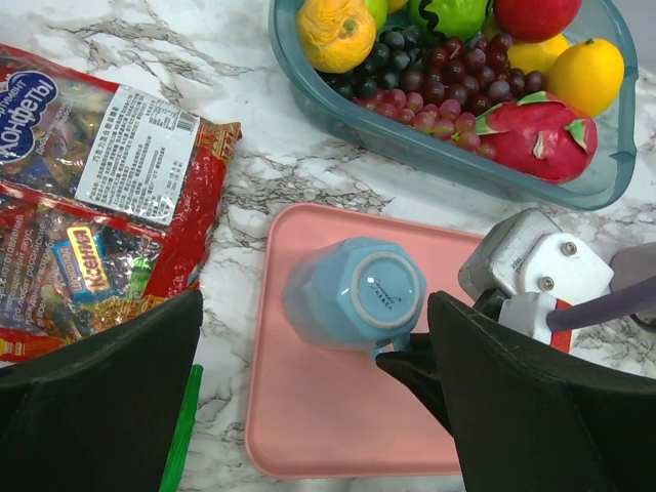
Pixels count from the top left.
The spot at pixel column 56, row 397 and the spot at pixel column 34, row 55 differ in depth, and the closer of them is the spot at pixel column 56, row 397.
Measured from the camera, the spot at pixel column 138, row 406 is 102 millimetres away.
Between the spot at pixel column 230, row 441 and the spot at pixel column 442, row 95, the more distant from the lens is the spot at pixel column 442, row 95.
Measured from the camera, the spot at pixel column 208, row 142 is 302 millimetres away.
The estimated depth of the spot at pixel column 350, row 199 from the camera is 375 millimetres.
